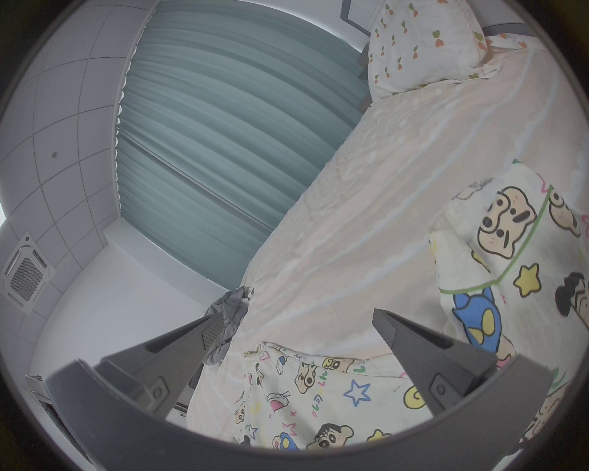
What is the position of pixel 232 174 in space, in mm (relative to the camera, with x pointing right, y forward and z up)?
(-568, 1341, 563)

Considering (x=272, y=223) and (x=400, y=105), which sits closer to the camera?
(x=400, y=105)

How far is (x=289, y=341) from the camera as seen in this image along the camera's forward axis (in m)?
0.246

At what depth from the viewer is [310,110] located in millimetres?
966

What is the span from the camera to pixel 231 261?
2055mm

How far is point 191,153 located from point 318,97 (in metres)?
1.222

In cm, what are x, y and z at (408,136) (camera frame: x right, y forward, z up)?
(22.8, 24.2, 19.9)

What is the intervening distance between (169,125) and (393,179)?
188.3 cm

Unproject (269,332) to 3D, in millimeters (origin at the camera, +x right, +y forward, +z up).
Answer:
(-55, 323, -217)

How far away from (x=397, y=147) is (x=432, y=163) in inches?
4.88

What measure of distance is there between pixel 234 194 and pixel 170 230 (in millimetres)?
1328

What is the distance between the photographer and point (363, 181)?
13.00 inches

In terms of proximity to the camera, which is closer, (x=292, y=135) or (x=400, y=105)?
(x=400, y=105)

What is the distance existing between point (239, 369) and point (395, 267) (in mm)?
468

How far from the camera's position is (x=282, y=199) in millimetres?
1425

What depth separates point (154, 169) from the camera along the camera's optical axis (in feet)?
4.513

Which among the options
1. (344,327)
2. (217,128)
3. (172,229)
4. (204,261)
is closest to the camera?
(344,327)

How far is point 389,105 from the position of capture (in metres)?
0.397

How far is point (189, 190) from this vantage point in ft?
4.890

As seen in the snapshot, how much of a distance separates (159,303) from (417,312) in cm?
304.7

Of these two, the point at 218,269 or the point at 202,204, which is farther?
the point at 218,269

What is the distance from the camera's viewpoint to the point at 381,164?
0.966 feet

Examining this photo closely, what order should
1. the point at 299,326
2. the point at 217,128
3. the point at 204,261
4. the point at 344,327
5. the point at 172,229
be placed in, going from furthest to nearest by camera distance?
1. the point at 204,261
2. the point at 172,229
3. the point at 217,128
4. the point at 299,326
5. the point at 344,327
